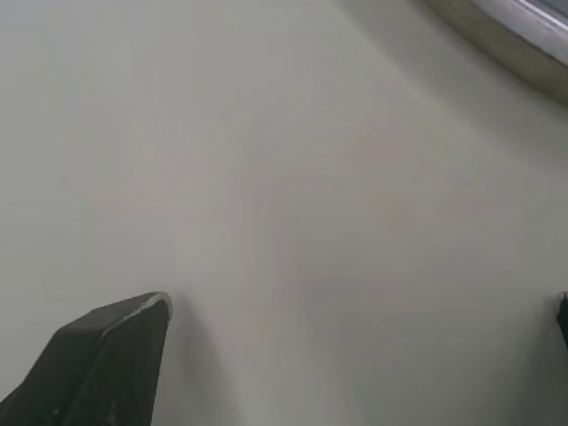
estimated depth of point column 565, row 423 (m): 0.089
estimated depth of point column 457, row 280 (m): 0.098
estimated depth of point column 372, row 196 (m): 0.106
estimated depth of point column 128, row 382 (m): 0.081
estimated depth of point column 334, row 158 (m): 0.110
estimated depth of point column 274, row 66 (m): 0.120
